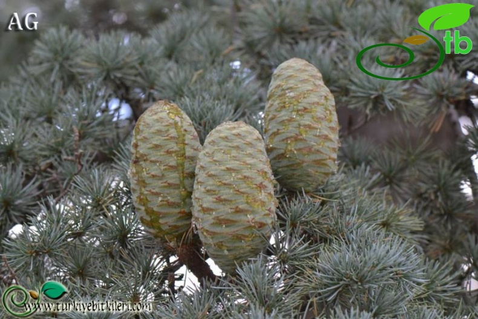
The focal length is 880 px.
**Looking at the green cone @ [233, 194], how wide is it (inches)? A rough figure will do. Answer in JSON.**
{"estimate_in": 2}

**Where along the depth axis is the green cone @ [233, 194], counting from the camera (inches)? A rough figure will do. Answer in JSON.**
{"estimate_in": 21}

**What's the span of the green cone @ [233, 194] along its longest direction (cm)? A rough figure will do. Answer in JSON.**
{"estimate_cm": 9}

